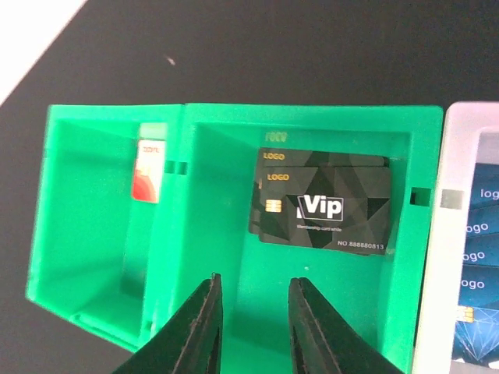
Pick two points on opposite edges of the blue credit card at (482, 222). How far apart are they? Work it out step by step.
Physical span ≈ 1.4 cm
Opposite edges: (480, 208), (484, 234)
Span in pixels = √((484 − 480)² + (234 − 208)²) = 26 px
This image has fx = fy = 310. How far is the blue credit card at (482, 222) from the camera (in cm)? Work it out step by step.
Distance from the camera = focal length × physical span ÷ span in pixels = 310 × 1.4 ÷ 26 = 16.7 cm
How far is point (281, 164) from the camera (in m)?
0.22
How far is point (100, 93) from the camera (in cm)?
31.3
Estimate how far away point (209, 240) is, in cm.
18.5
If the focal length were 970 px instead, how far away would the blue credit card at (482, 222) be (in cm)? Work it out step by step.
Distance from the camera = focal length × physical span ÷ span in pixels = 970 × 1.4 ÷ 26 = 52.2 cm
